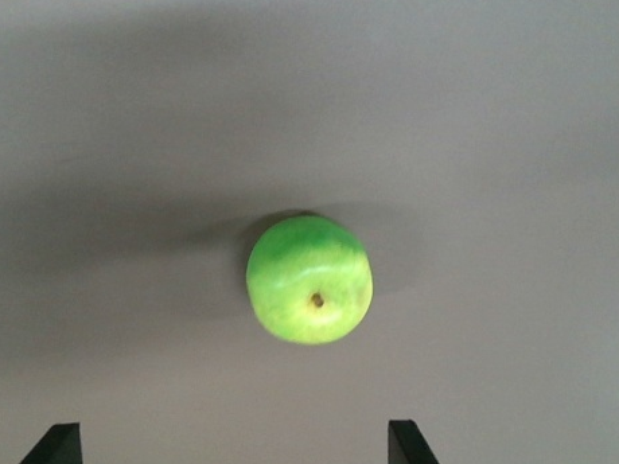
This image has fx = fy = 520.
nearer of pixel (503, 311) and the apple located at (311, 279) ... the apple located at (311, 279)
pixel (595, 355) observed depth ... 0.46 m
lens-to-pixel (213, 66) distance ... 0.31 m
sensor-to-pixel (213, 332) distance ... 0.39 m
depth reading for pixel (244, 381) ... 0.42 m
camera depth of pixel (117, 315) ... 0.38 m
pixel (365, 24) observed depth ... 0.31 m
